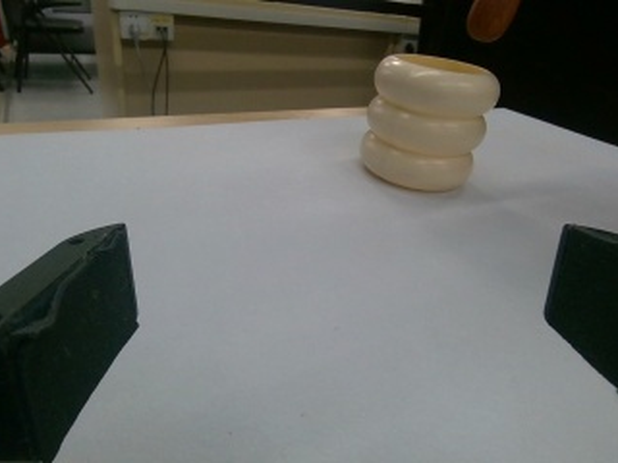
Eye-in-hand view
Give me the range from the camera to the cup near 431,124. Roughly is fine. around 333 millimetres
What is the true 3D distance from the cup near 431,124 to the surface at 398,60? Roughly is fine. around 59 millimetres
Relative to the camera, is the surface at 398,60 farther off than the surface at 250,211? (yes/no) yes
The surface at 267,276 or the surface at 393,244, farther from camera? the surface at 393,244
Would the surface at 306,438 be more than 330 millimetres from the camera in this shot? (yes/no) no
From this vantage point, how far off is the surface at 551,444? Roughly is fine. around 166 millimetres
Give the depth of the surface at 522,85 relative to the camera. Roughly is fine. around 1033 millimetres
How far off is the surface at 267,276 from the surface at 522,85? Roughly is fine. around 1039 millimetres
